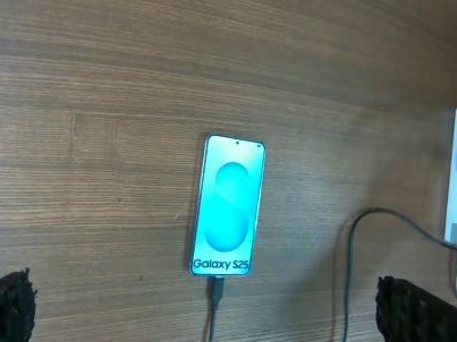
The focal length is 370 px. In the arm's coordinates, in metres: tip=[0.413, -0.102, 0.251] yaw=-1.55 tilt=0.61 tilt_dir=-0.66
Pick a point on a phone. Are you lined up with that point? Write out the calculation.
Phone: pixel (233, 162)
Going straight down, the gripper lands at: (96, 201)
Error right in the image ≈ 0.137 m
Error up in the image ≈ 0.038 m
Image right, in the arm's axes = (cos(yaw), sin(yaw)) = (cos(-1.55), sin(-1.55)) = (0.021, -1.000)
Image up, in the arm's axes = (-sin(yaw), cos(yaw)) = (1.000, 0.021)
Move = error right × image right + error up × image up = 0.137 × (0.021, -1.000) + 0.038 × (1.000, 0.021) = (0.041, -0.136) m
New position = tip + move = (0.413, -0.102) + (0.041, -0.136) = (0.454, -0.238) m
Distance to move = √(0.041² + (-0.136)²) = 0.142 m
Lined up (within 0.02 m)? 0.142 ≥ 0.02, so no
